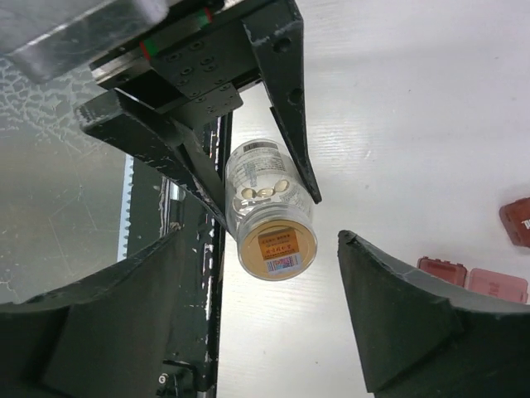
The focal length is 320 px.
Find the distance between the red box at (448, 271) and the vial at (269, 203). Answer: 20.5 centimeters
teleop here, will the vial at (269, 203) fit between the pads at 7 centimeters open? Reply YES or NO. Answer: YES
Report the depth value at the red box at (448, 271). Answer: 27.7 centimeters
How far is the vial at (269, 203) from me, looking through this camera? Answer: 16.0 centimeters
